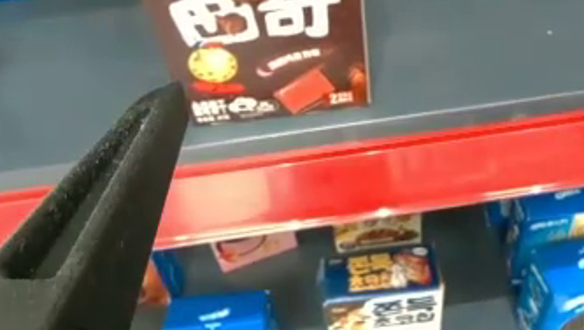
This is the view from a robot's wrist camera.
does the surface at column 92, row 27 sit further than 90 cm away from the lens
Nope
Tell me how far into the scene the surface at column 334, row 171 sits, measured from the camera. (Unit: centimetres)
28 cm
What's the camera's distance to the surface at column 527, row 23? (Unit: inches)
12 in
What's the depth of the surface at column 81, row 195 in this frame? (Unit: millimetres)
97 mm
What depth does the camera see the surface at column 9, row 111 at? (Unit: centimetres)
31 cm
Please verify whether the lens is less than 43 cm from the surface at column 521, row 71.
Yep
